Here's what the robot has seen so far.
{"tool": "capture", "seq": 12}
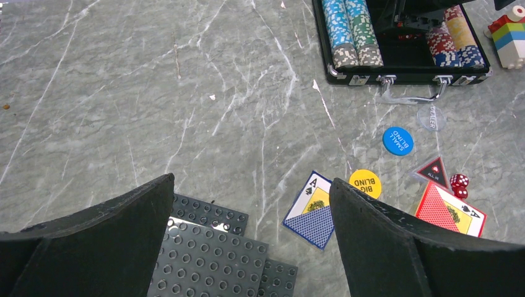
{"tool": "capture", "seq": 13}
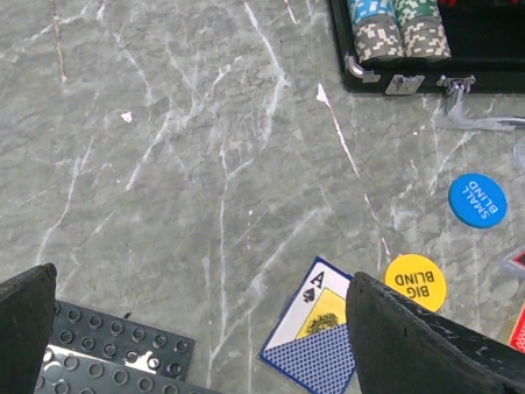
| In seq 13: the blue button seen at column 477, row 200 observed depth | 449 millimetres |
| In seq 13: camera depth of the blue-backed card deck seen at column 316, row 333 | 361 millimetres |
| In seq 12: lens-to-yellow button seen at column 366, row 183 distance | 401 millimetres |
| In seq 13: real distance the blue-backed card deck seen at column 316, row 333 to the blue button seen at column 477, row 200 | 195 millimetres |
